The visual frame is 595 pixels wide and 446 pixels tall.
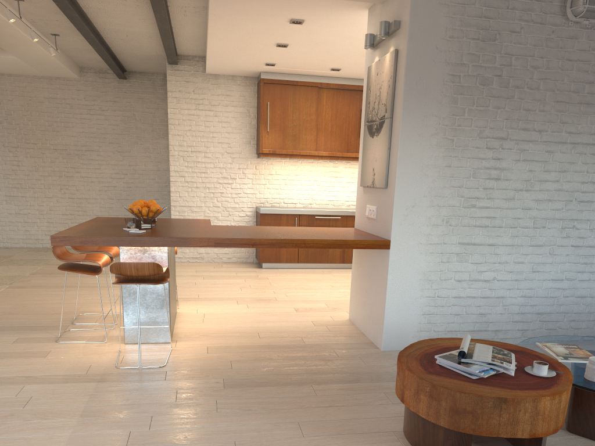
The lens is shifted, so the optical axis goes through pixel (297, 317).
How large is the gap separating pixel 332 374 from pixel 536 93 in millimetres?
2665

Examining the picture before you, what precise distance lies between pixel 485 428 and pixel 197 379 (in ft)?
6.37

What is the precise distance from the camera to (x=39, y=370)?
3.54 metres

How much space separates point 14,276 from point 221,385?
4662 millimetres

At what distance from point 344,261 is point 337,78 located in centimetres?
268

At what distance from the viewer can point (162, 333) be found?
419 centimetres

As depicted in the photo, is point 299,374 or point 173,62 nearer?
point 299,374

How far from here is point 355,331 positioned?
4.73 meters

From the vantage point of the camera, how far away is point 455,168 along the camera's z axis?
12.9 feet

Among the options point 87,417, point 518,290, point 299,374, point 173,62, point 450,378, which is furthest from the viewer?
point 173,62

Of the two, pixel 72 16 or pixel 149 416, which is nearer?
pixel 149 416

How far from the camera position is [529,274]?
428 cm

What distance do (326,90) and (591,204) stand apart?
452 centimetres

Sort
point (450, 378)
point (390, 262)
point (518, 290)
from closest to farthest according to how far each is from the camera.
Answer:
point (450, 378) < point (390, 262) < point (518, 290)

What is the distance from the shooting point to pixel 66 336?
430 centimetres

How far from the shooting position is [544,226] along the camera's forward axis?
13.7 ft

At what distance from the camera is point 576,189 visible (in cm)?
415

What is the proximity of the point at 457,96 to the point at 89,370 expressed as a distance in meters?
3.35

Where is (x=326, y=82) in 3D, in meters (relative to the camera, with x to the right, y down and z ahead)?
(0.43, -3.43, 7.40)

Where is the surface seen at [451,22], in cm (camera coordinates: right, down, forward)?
(111, -211, 363)

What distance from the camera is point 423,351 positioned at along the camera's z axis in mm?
2855

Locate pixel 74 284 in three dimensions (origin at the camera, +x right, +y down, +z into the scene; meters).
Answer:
(-2.77, -0.41, 6.29)

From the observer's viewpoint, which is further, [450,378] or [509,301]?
[509,301]
